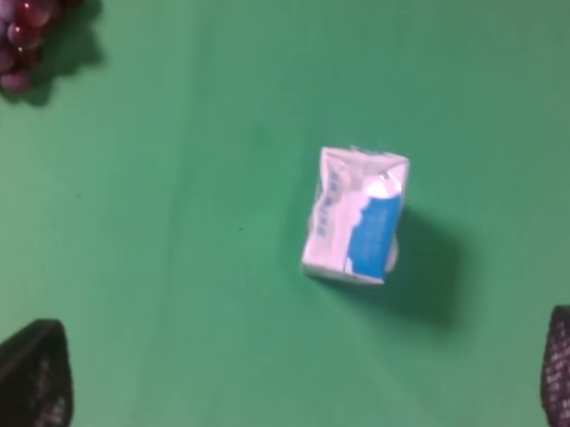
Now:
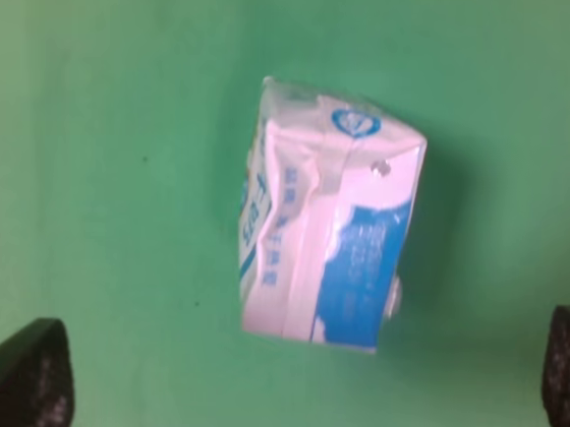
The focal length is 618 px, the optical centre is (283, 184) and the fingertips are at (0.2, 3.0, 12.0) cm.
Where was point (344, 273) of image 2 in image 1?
[364, 234]
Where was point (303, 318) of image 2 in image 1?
[340, 257]
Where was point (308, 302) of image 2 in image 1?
[343, 248]
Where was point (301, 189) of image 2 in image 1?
[340, 186]
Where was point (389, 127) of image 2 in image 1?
[388, 153]
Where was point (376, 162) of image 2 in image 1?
[381, 171]
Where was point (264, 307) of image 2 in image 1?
[317, 248]
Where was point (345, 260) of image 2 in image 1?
[364, 227]
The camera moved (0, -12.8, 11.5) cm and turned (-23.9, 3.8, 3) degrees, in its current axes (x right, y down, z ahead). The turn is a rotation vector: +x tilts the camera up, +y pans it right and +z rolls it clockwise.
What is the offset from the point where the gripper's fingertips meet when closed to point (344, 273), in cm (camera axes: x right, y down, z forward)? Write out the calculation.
Same point in image 1: (364, 234)
Lens distortion: small
Without the rotation = (364, 234) rotated by (23.9, -3.8, -3) degrees = (321, -35)
Shift in y = -35 - 273 = -308 px
Pixels from centre = -35 - 184 = -219 px
Depth = (focal length × move down - pixels from centre × move ahead) / shift = (618 × (-12.8) - (-219) × 11.5) / (-308) = (-7910.4 - (-2518.5)) / (-308) = -5391.9 / (-308) = 17.5 cm
Right of the camera = (x - centre x) × depth / focal length = (344 - 283) × 17.5 / 618 = 1.7 cm
Down from the camera = (y - centre y) × depth / focal length = (273 - 184) × 17.5 / 618 = 2.5 cm
From the fingertips = (right, down, depth) - fingertips = (1.7, 2.5, 17.5) - (0.2, 3.0, 12.0) = (1.5, -0.5, 5.5) cm
Between the fingers? no
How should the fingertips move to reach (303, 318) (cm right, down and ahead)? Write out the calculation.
Same point in image 1: (340, 257)
Lens distortion: small
Without the rotation = (340, 257) rotated by (23.9, -3.8, -3) degrees = (297, -9)
Shift in y = -9 - 318 = -327 px
Pixels from centre = -9 - 184 = -193 px
Depth = (focal length × move down - pixels from centre × move ahead) / shift = (618 × (-12.8) - (-193) × 11.5) / (-327) = (-7910.4 - (-2219.5)) / (-327) = -5690.9 / (-327) = 17.4 cm
Right of the camera = (x - centre x) × depth / focal length = (303 - 283) × 17.4 / 618 = 0.6 cm
Down from the camera = (y - centre y) × depth / focal length = (318 - 184) × 17.4 / 618 = 3.8 cm
From the fingertips = (right, down, depth) - fingertips = (0.6, 3.8, 17.4) - (0.2, 3.0, 12.0) = (0.4, 0.8, 5.4) cm
Between the fingers? no
